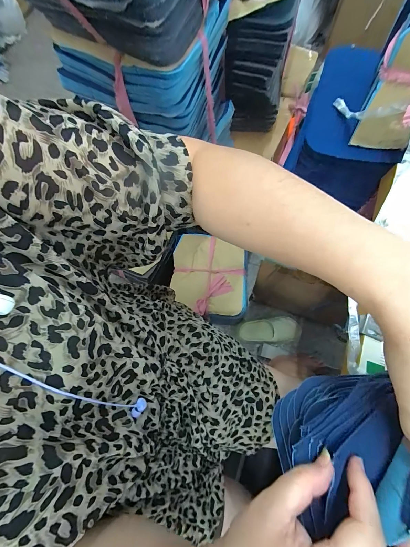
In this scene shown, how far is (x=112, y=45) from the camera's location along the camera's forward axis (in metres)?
0.363

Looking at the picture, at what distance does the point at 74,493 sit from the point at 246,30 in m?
0.693

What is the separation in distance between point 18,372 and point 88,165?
0.545ft

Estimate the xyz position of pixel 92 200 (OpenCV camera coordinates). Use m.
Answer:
(-0.095, -0.061, 0.214)

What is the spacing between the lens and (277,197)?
18.9 centimetres

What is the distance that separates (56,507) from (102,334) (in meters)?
0.135

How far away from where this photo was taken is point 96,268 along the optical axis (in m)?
0.302

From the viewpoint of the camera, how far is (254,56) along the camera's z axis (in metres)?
0.485

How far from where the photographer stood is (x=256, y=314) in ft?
3.451

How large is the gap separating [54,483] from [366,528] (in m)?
0.216

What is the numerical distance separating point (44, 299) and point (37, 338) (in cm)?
3.1

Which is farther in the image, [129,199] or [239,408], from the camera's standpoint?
[239,408]

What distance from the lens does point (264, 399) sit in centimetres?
43.0

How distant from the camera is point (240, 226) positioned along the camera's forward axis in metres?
0.212

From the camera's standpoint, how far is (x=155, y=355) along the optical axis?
33.8 centimetres

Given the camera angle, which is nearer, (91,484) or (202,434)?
(91,484)

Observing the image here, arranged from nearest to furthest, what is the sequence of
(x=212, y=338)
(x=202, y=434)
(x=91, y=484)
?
1. (x=91, y=484)
2. (x=202, y=434)
3. (x=212, y=338)

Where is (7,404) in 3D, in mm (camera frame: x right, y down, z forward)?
(-147, 98, 187)

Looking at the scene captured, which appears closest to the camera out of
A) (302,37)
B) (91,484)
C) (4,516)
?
(4,516)

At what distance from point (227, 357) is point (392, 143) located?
41.7cm

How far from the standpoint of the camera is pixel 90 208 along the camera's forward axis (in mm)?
218

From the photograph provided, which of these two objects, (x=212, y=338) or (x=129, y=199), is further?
(x=212, y=338)

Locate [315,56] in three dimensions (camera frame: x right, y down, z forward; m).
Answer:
(0.306, -0.599, 0.693)
